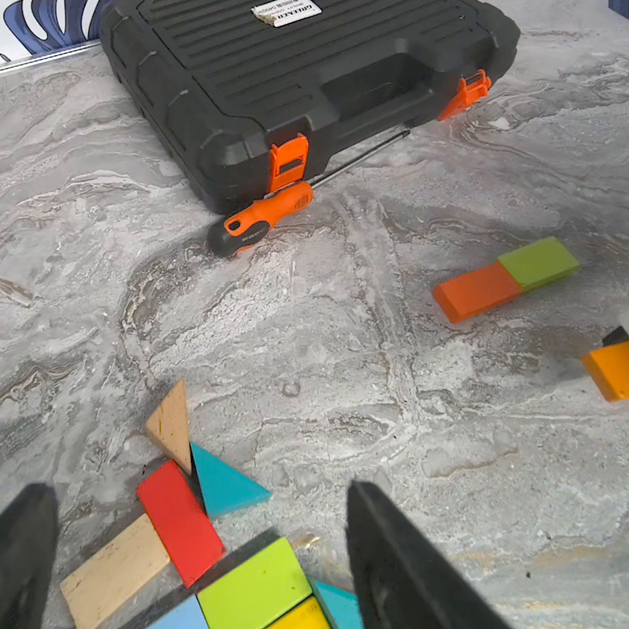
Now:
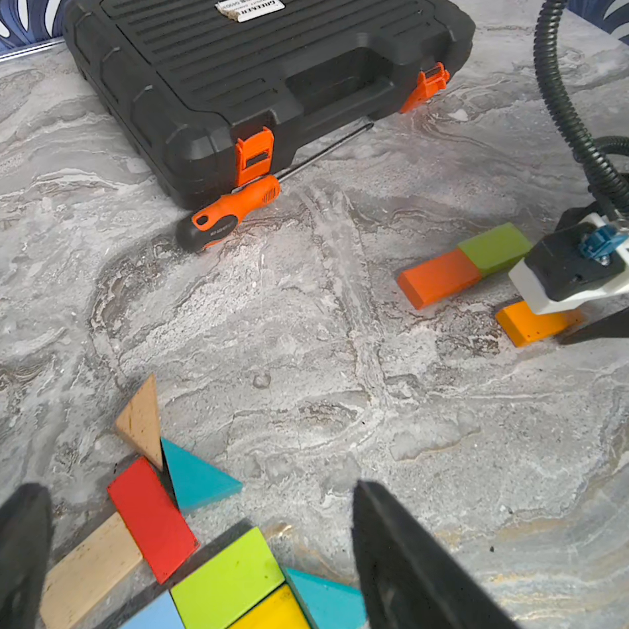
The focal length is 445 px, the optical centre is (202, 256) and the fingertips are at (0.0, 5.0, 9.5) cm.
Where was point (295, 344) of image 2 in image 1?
[325, 353]
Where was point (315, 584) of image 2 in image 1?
[342, 599]
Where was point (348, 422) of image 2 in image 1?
[379, 435]
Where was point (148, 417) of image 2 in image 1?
[177, 420]
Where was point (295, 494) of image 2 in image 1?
[323, 505]
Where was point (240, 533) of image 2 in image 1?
[268, 542]
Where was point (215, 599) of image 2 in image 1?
[241, 606]
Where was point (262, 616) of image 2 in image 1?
[288, 626]
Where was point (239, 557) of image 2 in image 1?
[266, 566]
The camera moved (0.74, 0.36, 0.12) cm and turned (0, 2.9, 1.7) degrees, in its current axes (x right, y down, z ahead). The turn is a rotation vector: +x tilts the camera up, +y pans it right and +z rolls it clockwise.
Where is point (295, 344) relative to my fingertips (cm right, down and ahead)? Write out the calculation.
Same point in image 1: (325, 353)
Lens distortion: small
Corrected for the turn = (325, 353) rotated by (0, -2.9, -1.7) degrees = (304, 348)
Disparity in x = 304 - 295 = 9 px, too small to triangulate
Depth ≈ 34.5 cm
Right of the camera ≈ 7.2 cm
Down from the camera ≈ 6.4 cm
From the fingertips = (right, down, depth) - fingertips = (7.2, 6.4, 34.5) - (0.0, 5.0, 9.5) = (7.2, 1.4, 25.0) cm
Between the fingers? no
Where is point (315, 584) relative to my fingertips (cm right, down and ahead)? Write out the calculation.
Same point in image 1: (342, 599)
Lens distortion: small
Corrected for the turn = (342, 599) rotated by (0, -2.9, -1.7) degrees = (328, 590)
Disparity in x = 328 - 315 = 13 px
Pixels from centre = 328 - 202 = 126 px
Depth = (focal length × move right - pixels from centre × move ahead) / disparity = (445 × 0.74 - 126 × 0.12) / 13 = (329.3 - 15.12) / 13 = 314.18 / 13 = 24.2 cm
Right of the camera ≈ 6.2 cm
Down from the camera ≈ 16.8 cm
From the fingertips = (right, down, depth) - fingertips = (6.2, 16.8, 24.2) - (0.0, 5.0, 9.5) = (6.2, 11.8, 14.7) cm
Between the fingers? no
